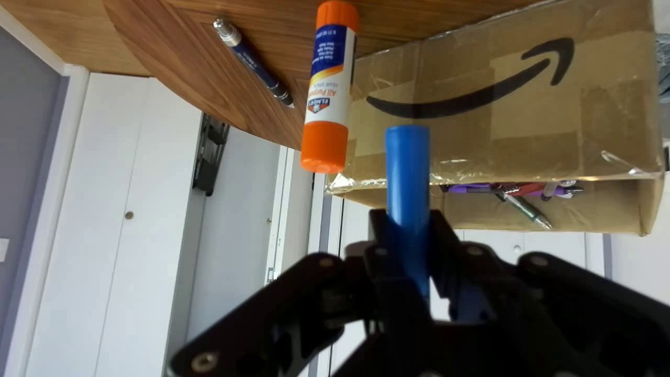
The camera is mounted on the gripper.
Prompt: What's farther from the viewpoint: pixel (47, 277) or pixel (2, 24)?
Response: pixel (47, 277)

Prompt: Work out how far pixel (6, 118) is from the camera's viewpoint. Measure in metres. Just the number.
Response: 2.17

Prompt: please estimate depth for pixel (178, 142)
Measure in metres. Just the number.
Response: 2.54

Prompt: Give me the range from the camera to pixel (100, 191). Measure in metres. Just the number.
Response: 2.48

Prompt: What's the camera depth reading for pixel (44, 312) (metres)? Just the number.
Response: 2.36

